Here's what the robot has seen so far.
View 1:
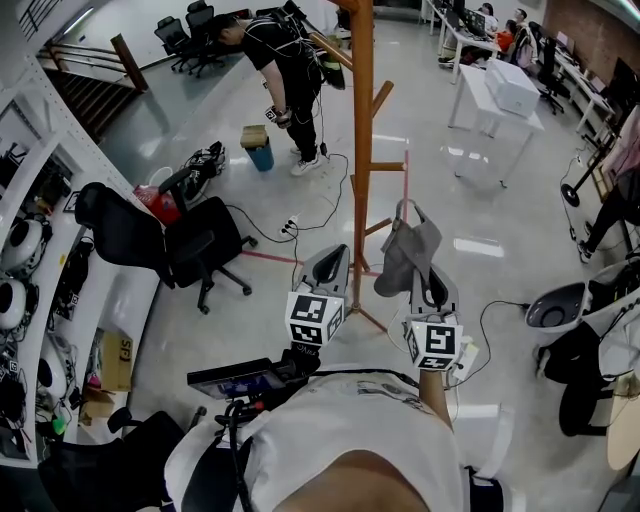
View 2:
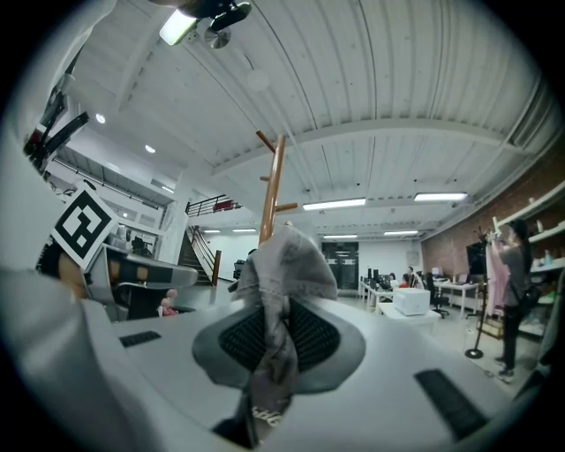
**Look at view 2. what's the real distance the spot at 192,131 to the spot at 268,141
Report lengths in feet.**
In the real scene, the spot at 192,131 and the spot at 268,141 are separated by 6.4 ft, point to point.

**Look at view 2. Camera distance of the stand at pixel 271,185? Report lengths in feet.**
The stand at pixel 271,185 appears at a camera distance of 1.2 ft.

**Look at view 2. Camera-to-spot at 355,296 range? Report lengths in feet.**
The scene depth at the spot at 355,296 is 15.2 ft.

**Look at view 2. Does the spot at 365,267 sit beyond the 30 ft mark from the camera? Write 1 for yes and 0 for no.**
0

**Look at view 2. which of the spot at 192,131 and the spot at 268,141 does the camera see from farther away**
Out of the spot at 192,131 and the spot at 268,141, the one further from the camera is the spot at 192,131.

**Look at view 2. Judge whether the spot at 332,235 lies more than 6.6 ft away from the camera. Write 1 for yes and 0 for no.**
1

